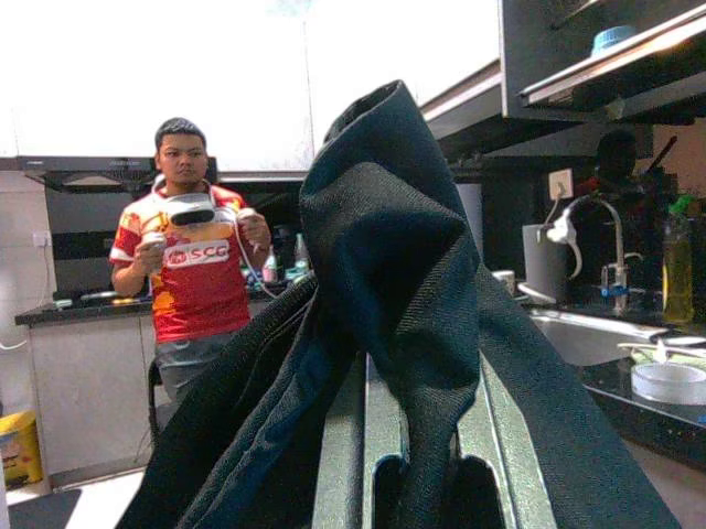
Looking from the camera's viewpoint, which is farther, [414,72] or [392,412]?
[414,72]

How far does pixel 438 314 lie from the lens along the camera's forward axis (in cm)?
7.9

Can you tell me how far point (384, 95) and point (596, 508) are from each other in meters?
0.091

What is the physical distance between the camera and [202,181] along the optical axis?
1352 mm

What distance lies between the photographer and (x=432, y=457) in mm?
70

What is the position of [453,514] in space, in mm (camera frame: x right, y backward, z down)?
(15, -69, 39)

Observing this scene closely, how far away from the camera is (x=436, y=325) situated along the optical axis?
78 millimetres

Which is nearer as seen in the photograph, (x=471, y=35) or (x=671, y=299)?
(x=671, y=299)

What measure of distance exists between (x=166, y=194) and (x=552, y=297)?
1084 mm

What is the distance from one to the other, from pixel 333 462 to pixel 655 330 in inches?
36.65

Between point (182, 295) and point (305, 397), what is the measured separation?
4.212 ft

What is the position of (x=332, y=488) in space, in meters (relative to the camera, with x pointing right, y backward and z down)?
(-0.004, -0.064, 0.032)

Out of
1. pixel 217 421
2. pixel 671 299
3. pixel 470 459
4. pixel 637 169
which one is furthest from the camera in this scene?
pixel 637 169

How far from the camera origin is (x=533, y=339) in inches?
3.75

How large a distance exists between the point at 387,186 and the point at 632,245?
111.3cm

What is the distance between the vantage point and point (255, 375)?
0.100m

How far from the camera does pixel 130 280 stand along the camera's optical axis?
126.4 cm

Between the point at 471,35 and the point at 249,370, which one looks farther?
the point at 471,35

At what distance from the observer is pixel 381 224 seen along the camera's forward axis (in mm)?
80

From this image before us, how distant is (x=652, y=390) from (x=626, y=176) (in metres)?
0.656

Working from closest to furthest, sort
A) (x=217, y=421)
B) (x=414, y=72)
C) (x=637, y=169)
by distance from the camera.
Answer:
(x=217, y=421) < (x=637, y=169) < (x=414, y=72)

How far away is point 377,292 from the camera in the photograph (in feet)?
0.277

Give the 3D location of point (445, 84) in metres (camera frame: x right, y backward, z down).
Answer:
(0.230, -1.187, -0.471)
